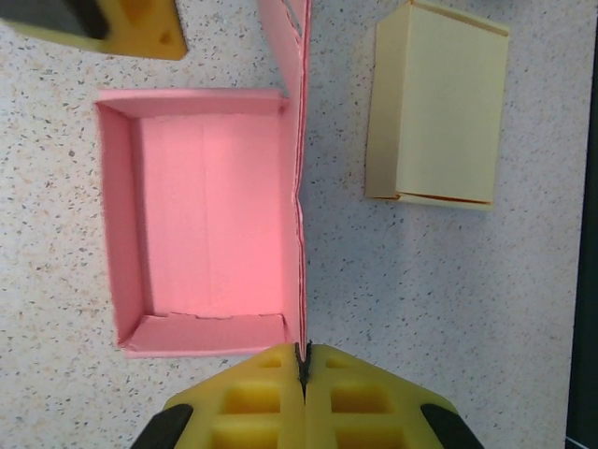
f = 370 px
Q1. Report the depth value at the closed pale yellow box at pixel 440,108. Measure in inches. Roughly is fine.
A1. 11 inches

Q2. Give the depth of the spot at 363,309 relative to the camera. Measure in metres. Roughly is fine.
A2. 0.32 metres

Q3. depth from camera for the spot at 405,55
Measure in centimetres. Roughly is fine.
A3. 27 centimetres

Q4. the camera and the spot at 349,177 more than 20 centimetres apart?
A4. Yes

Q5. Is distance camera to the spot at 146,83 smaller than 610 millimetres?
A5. Yes

